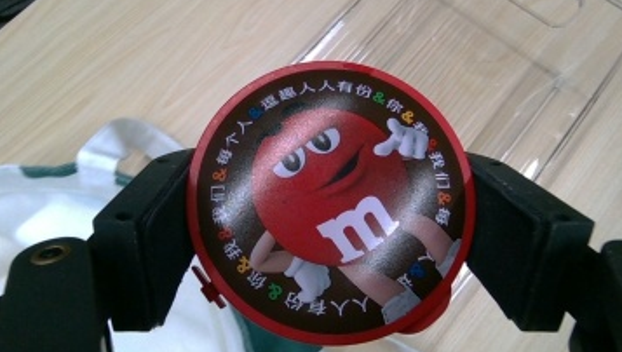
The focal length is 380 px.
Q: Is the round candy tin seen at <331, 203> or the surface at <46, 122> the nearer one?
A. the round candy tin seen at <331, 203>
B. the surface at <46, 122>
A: A
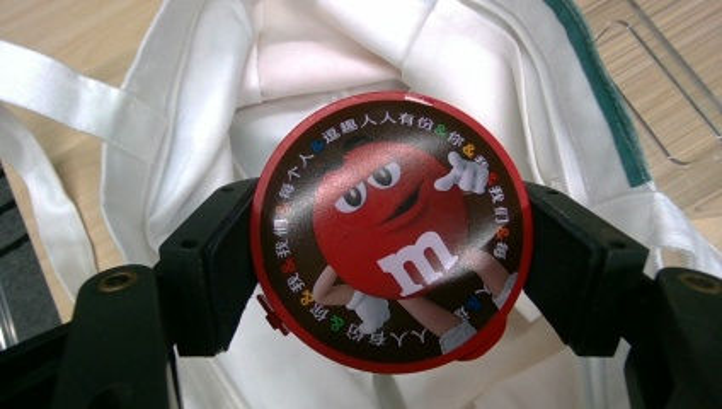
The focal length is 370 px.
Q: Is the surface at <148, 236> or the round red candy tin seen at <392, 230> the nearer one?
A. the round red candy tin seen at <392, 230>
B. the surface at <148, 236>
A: A
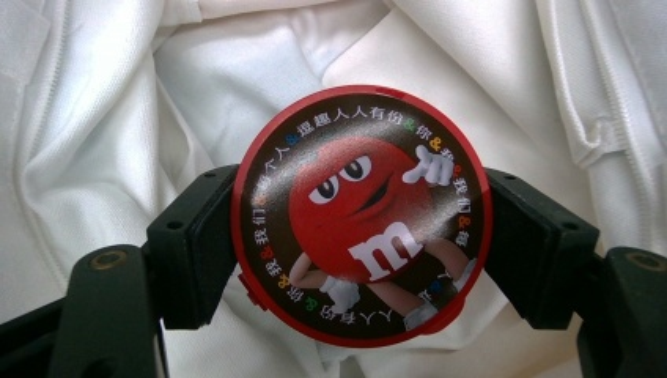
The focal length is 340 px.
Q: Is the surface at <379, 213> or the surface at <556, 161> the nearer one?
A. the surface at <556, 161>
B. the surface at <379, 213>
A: B
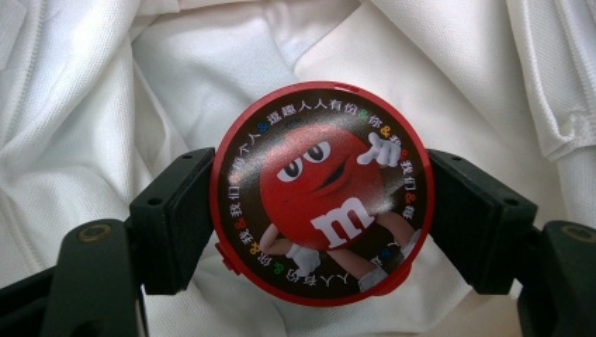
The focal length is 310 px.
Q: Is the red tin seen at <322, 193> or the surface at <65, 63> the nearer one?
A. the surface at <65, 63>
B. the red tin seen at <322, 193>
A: B
